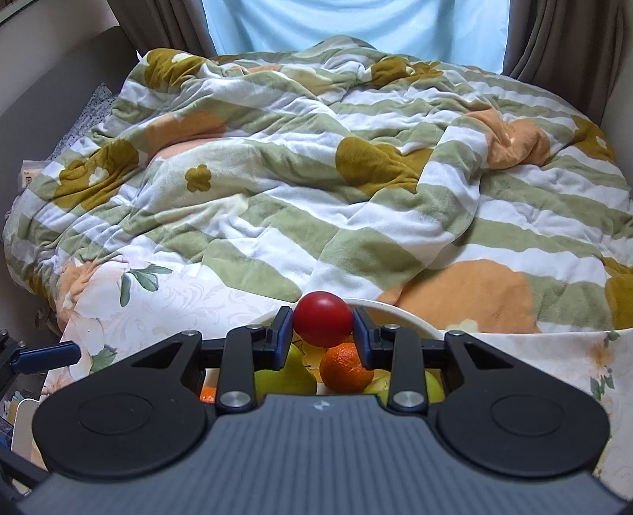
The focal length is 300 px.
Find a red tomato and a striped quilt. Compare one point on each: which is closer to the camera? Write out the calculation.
Red tomato: pixel (321, 319), depth ≈ 12.6 cm
Striped quilt: pixel (451, 193), depth ≈ 42.7 cm
Compare the depths: 12.6 < 42.7
Closer: red tomato
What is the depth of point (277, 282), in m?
0.41
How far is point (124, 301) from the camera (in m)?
0.26
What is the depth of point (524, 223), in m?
0.45
